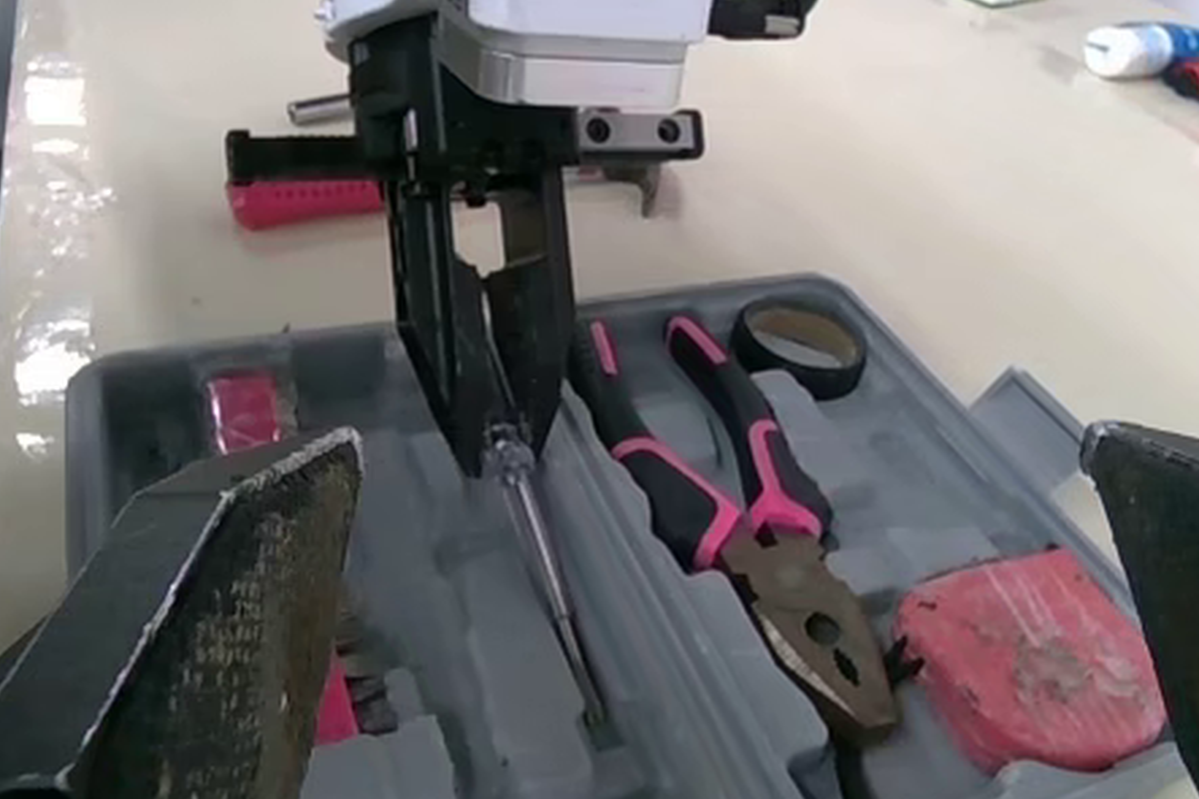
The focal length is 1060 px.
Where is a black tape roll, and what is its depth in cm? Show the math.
Position in the image: (829, 358)
Opposite edges: (737, 316), (862, 369)
Size in the image = sqrt((862 - 737)^2 + (369 - 316)^2) = 136 px
Actual size ≈ 4.3 cm
Depth = focal length * actual size / size in the image = 1060 * 4.3 / 136 = 33.5 cm
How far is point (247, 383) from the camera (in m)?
0.293
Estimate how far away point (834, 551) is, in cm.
27.7
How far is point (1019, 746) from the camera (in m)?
0.232
